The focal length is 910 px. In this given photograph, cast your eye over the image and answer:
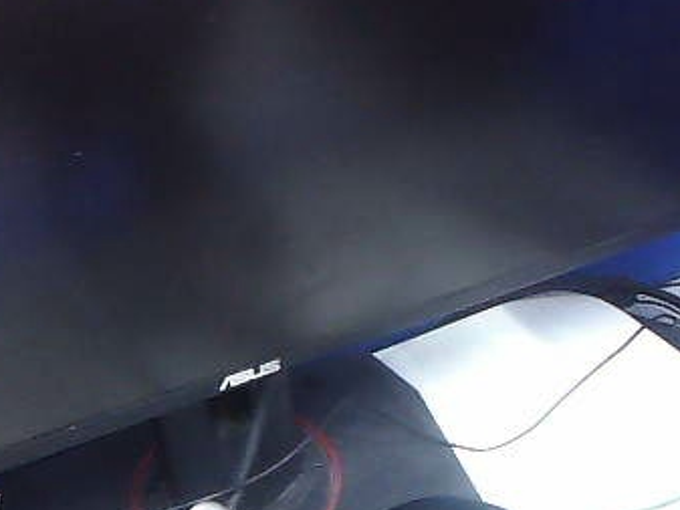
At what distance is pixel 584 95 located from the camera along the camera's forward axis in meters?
0.428

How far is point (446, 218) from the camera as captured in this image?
43.2cm

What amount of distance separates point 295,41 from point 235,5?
0.094ft

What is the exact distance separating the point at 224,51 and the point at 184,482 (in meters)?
0.257

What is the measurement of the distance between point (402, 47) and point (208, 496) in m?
0.263

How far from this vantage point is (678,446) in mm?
556

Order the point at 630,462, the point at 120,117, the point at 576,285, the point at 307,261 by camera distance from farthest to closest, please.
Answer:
the point at 576,285 → the point at 630,462 → the point at 307,261 → the point at 120,117

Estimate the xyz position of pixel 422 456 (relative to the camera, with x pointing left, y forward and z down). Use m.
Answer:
(-0.049, 0.541, 0.121)

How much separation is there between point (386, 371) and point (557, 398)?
0.114 metres

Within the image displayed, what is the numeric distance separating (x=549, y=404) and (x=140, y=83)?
0.373 meters

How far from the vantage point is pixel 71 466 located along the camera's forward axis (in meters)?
0.532

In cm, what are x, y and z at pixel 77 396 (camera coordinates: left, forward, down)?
(11.3, 39.3, 6.1)

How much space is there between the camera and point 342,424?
1.852 feet

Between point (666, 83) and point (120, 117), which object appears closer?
point (120, 117)

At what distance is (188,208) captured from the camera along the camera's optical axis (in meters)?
0.364

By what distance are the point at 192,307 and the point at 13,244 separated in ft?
0.272

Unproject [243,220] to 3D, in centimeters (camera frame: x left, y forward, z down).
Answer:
(4.0, 38.0, -1.4)

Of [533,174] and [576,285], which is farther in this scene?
[576,285]

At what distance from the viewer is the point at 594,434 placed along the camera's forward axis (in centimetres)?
56.8

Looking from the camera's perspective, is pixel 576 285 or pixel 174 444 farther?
pixel 576 285

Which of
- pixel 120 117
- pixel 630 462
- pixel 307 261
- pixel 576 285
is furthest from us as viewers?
pixel 576 285

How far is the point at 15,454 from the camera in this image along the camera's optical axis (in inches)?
15.60

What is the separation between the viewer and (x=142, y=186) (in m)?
0.350
